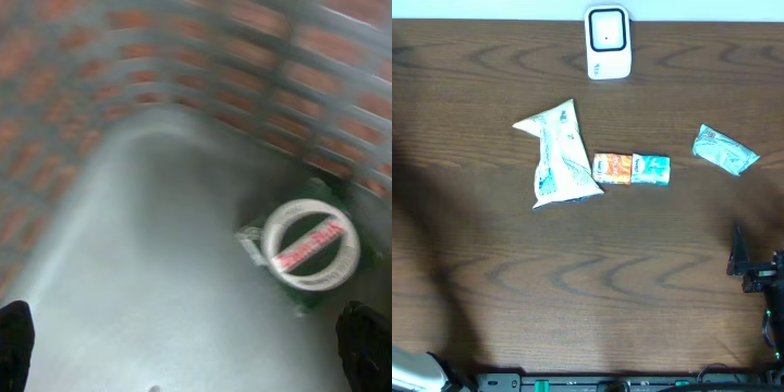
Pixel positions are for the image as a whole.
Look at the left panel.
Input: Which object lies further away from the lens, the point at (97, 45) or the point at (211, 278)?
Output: The point at (211, 278).
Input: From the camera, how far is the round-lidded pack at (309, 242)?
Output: 23.4 centimetres.
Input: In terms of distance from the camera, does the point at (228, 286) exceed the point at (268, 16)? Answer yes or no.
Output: Yes.
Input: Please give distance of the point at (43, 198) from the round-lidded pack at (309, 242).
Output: 17.7 centimetres.
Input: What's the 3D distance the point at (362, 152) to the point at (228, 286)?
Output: 11.9 centimetres.
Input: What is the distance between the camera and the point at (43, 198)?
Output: 22.7 centimetres.
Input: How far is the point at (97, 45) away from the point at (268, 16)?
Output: 9.7 centimetres.
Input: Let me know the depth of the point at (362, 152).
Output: 20.7 centimetres.
